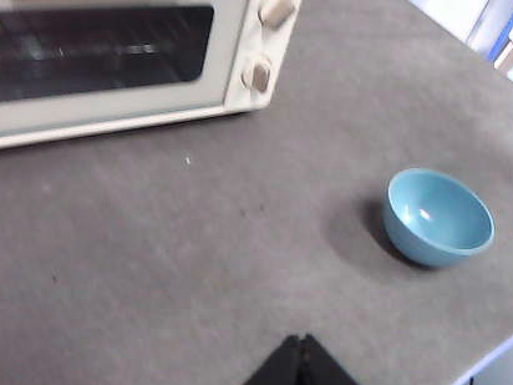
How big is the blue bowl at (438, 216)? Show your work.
True span ≈ 11.7 cm
Edges: (392, 178), (470, 256)
Apparent span = sqrt((470 - 392)^2 + (256 - 178)^2) = 110 px
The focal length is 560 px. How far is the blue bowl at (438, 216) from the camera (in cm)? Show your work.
Depth = focal length * true span / apparent span = 560 * 11.7 / 110 = 59.6 cm
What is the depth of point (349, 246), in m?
0.598
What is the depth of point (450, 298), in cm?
59.1
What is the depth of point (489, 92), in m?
0.937
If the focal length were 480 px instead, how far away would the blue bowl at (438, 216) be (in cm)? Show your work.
Depth = focal length * true span / apparent span = 480 * 11.7 / 110 = 51.1 cm
